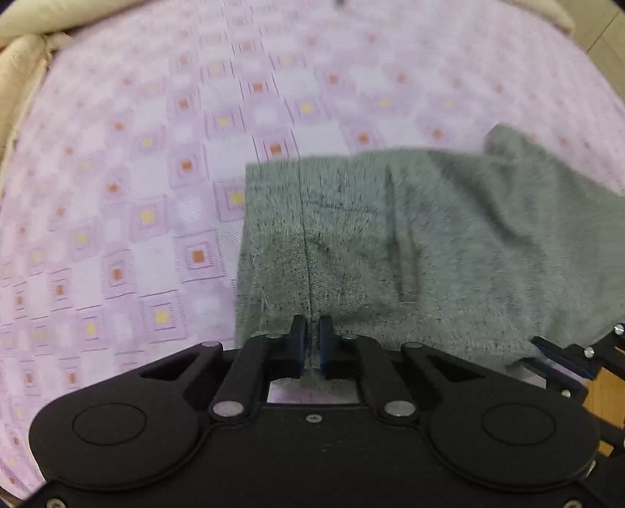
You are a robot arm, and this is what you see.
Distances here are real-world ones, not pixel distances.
The distance from the point at 472,238 to the point at 205,86 is 0.299 meters.
The point at 132,51 and the point at 296,127 are 0.308 meters apart.
The range from the camera to the point at 457,204 is 0.215 meters.
Measured from the camera, the point at 375,270 is 0.196 meters away.
The camera sees the point at 429,189 at a depth of 0.215 meters.
The point at 296,127 has a depth from the camera of 0.248 meters.
